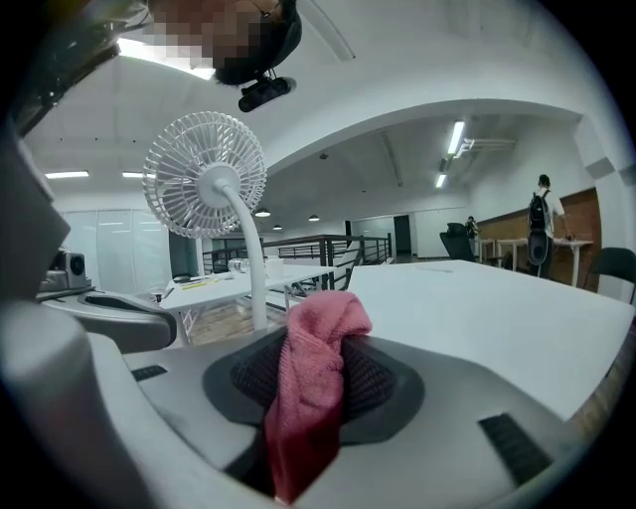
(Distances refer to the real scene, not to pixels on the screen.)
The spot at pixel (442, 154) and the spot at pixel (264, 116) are 4670 mm apart.
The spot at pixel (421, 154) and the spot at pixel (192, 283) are 5390 mm apart.
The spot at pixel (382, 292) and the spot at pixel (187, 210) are 398 mm apart.
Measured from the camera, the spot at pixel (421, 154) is 3314 mm away.
